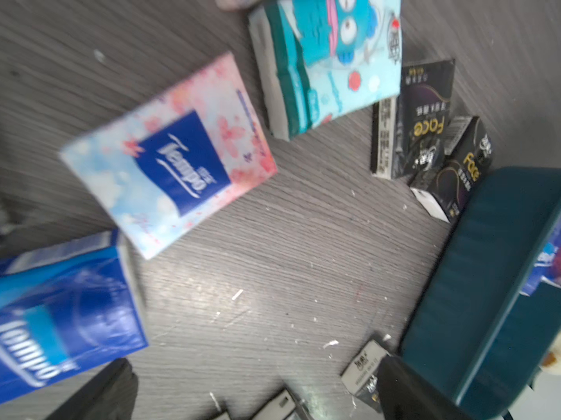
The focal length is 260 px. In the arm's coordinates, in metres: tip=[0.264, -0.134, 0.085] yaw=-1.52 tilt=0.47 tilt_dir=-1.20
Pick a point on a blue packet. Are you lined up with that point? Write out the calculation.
Blue packet: at (6, 326)
Where the gripper would land: (198, 278)
Gap right in the picture ≈ -0.079 m
Gap up in the picture ≈ 0.014 m, ignoring height (the point only appears below the landing spot because of the viewpoint)
Picture right, in the arm's axes = (cos(yaw), sin(yaw)) = (cos(-1.52), sin(-1.52)) = (0.051, -0.999)
Picture up, in the arm's axes = (-sin(yaw), cos(yaw)) = (0.999, 0.051)
Move = gap right · picture right + gap up · picture up = -0.079 · (0.051, -0.999) + 0.014 · (0.999, 0.051) = (0.010, 0.080) m
New position = tip + move = (0.264, -0.134) + (0.010, 0.080) = (0.274, -0.054) m
Length of the move = √(0.010² + 0.080²) = 0.081 m
Lined up (within 0.02 m)? 0.081 ≥ 0.02, so no
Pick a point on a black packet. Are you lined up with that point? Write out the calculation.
Black packet: at (410, 118)
Where the gripper would land: (198, 278)
Gap right in the picture ≈ 0.131 m
Gap up in the picture ≈ 0.085 m
Picture right, in the arm's axes = (cos(yaw), sin(yaw)) = (cos(-1.52), sin(-1.52)) = (0.051, -0.999)
Picture up, in the arm's axes = (-sin(yaw), cos(yaw)) = (0.999, 0.051)
Move = gap right · picture right + gap up · picture up = 0.131 · (0.051, -0.999) + 0.085 · (0.999, 0.051) = (0.092, -0.127) m
New position = tip + move = (0.264, -0.134) + (0.092, -0.127) = (0.356, -0.261) m
Length of the move = √(0.092² + (-0.127)²) = 0.157 m
Lined up (within 0.02 m)? 0.157 ≥ 0.02, so no
